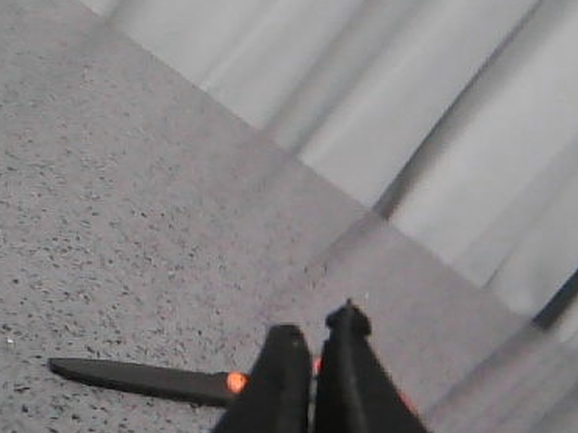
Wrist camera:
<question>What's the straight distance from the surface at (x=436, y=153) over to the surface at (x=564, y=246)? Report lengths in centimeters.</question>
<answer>around 19.9 cm</answer>
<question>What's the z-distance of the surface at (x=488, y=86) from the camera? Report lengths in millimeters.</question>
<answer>around 696 mm</answer>
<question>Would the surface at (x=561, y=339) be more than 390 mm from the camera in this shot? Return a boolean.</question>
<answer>true</answer>
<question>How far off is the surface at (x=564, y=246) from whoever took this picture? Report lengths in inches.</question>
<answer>around 31.8 in</answer>
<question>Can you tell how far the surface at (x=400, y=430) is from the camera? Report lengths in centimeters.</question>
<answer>around 8.5 cm</answer>
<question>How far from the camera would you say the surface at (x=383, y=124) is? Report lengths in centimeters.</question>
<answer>around 67.0 cm</answer>
